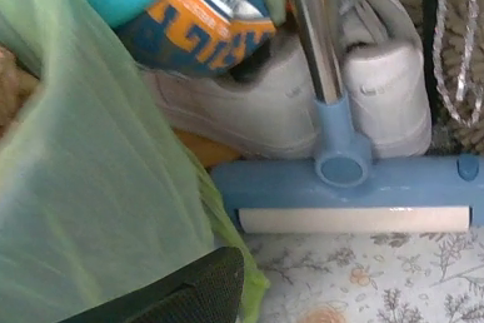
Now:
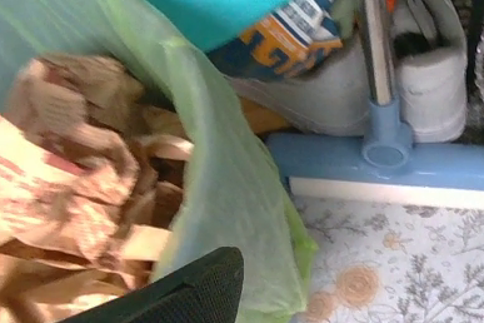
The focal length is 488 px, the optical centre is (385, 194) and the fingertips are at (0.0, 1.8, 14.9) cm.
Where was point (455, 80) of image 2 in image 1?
[411, 77]
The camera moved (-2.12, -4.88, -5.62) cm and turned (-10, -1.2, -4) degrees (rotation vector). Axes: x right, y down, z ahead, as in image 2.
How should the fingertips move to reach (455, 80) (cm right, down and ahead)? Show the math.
Match in image 1: (411, 77)
Lens distortion: small
Corrected for the turn = (411, 77) rotated by (10, 1.2, 4) degrees = (435, -16)
Disparity in y = -16 - 80 = -96 px
Pixels from centre = -16 - 194 = -210 px
Depth = (focal length × move down - pixels from centre × move ahead) / disparity = (488 × (-4.88) - (-210) × (-5.62)) / (-96) = (-2381.44 - 1180.2) / (-96) = -3561.64 / (-96) = 37.1 cm
Right of the camera = (x - centre x) × depth / focal length = (455 - 385) × 37.1 / 488 = 5.3 cm
Down from the camera = (y - centre y) × depth / focal length = (80 - 194) × 37.1 / 488 = -8.7 cm
Offset = (right, down, depth) - fingertips = (5.3, -8.7, 37.1) - (0.0, 1.8, 14.9) = (5.3, -10.5, 22.2) cm
Between the fingers? no
